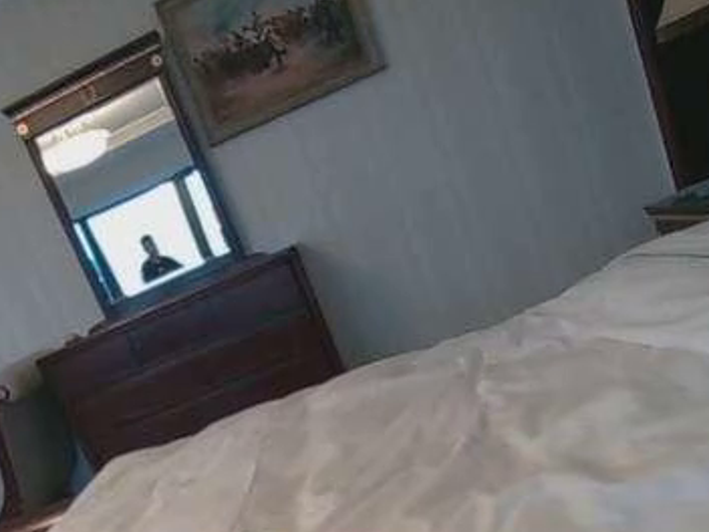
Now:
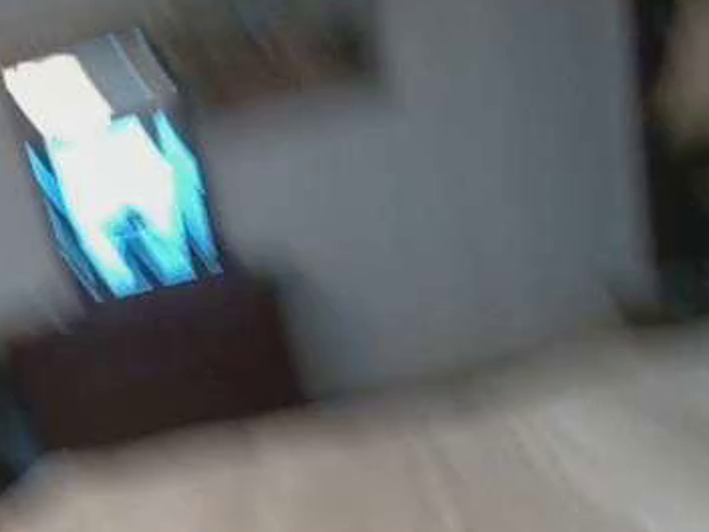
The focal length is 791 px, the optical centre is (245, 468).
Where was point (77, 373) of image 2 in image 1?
[117, 386]
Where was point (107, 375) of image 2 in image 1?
[147, 383]
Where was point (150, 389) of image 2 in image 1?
[190, 389]
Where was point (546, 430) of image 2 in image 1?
[581, 306]
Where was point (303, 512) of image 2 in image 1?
[341, 424]
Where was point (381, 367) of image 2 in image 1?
[418, 334]
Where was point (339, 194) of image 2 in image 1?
[346, 169]
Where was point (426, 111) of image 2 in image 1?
[419, 71]
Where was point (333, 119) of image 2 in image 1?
[328, 97]
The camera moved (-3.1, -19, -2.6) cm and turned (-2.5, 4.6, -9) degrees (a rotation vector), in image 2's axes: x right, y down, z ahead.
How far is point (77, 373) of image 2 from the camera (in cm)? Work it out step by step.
Match in image 1: (117, 386)
Lens distortion: small
Corrected for the turn = (117, 386) rotated by (2.5, -4.6, 9) degrees = (68, 325)
Parallax in y = 325 - 373 = -48 px
Pixels from centre = 325 - 468 = -143 px
Depth = (focal length × move down - pixels from centre × move ahead) / parallax = (791 × (-19) - (-143) × (-2.6)) / (-48) = (-15029 - 371.8) / (-48) = -15400.8 / (-48) = 320.8 cm
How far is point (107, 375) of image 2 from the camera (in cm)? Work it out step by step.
Match in image 1: (147, 383)
Lens distortion: small
Corrected for the turn = (147, 383) rotated by (2.5, -4.6, 9) degrees = (99, 327)
Parallax in y = 327 - 375 = -48 px
Pixels from centre = 327 - 468 = -141 px
Depth = (focal length × move down - pixels from centre × move ahead) / parallax = (791 × (-19) - (-141) × (-2.6)) / (-48) = (-15029 - 366.6) / (-48) = -15395.6 / (-48) = 320.7 cm
